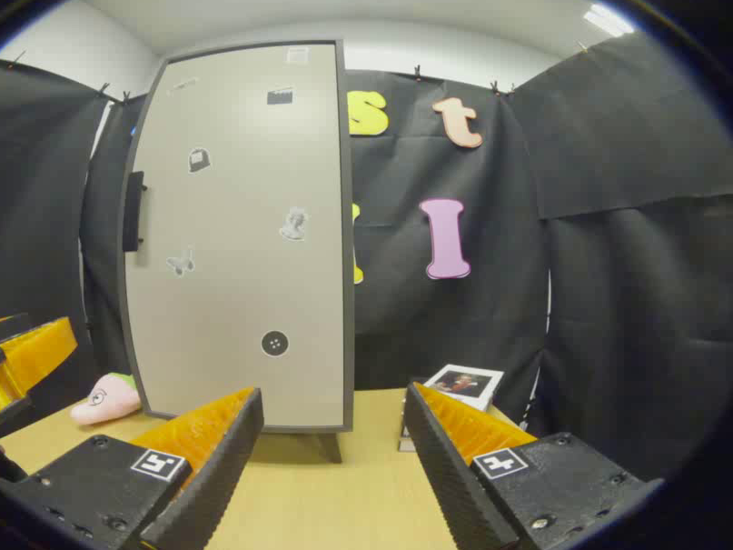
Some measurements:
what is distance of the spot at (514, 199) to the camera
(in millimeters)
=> 954
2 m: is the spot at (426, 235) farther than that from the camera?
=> no
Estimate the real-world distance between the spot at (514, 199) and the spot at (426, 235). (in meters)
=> 0.392
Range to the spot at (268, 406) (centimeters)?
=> 41.9
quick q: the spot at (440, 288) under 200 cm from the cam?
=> yes
